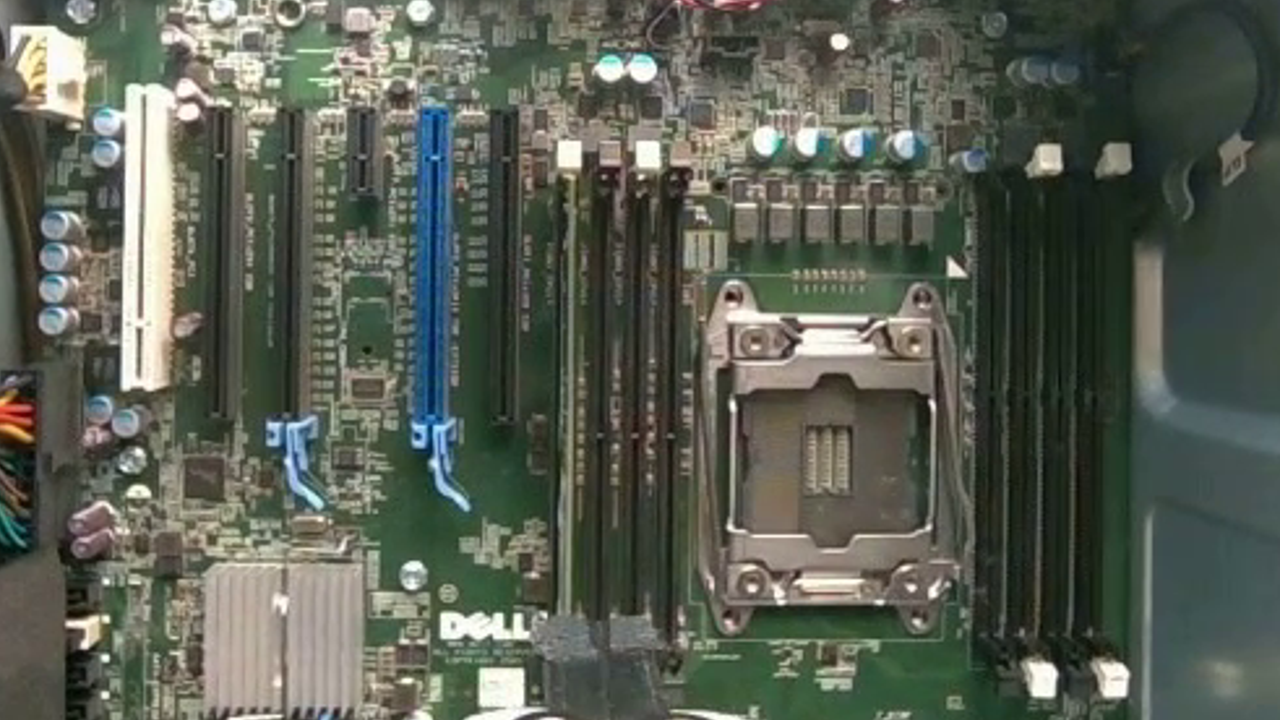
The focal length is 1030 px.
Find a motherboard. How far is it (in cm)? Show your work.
Location: (504, 303)
Edge pixels: (87, 370), (1122, 370)
Apparent span = 1122 - 87 = 1035 px
True span ~ 30.7 cm
Distance from the camera = focal length * true span / apparent span = 1030 * 30.7 / 1035 = 30.6 cm
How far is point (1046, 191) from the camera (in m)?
0.30
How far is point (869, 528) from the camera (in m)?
0.30
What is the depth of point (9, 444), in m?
0.28
